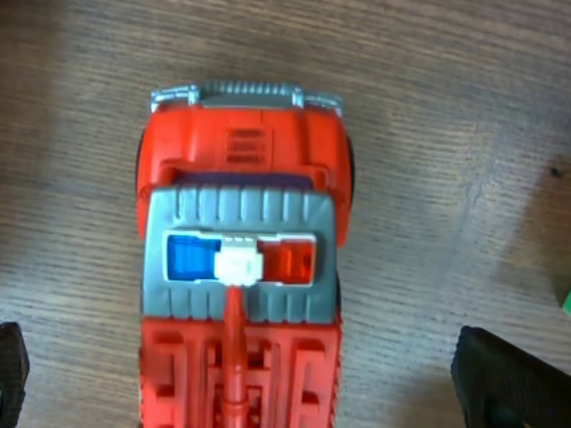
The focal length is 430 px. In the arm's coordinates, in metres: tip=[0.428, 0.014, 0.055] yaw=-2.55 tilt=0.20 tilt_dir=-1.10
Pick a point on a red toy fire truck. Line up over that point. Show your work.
Red toy fire truck: at (241, 269)
Spot straight below the gripper: (242, 345)
Gap right in the image ≈ -0.001 m
Gap up in the image ≈ 0.020 m
Image right, in the arm's axes = (cos(yaw), sin(yaw)) = (cos(-2.55), sin(-2.55)) = (-0.830, -0.558)
Image up, in the arm's axes = (-sin(yaw), cos(yaw)) = (0.558, -0.830)
Move = gap right * image right + gap up * image up = -0.001 * (-0.830, -0.558) + 0.020 * (0.558, -0.830) = (0.012, -0.016) m
New position = tip + move = (0.428, 0.014) + (0.012, -0.016) = (0.440, -0.002) m
Distance to move = sqrt(0.012^2 + (-0.016)^2) = 0.02000 m
Lined up already (within 0.02 m)? 0.02000 >= 0.02, so no
